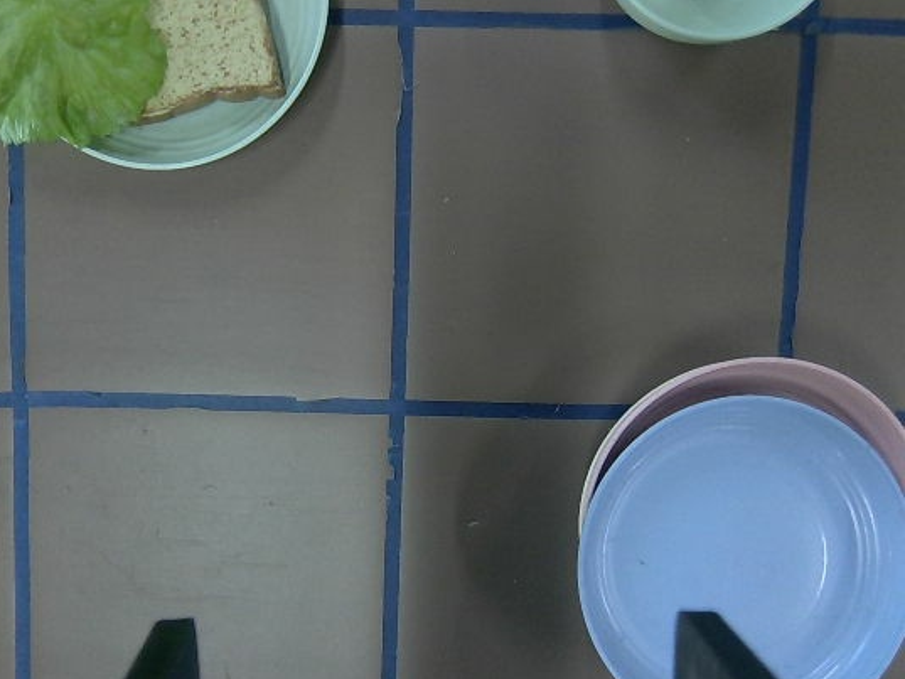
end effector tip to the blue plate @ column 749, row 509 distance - 40.7 centimetres.
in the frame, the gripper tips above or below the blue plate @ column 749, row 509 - Below.
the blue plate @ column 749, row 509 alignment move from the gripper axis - 22.5 centimetres right; 8.0 centimetres down.
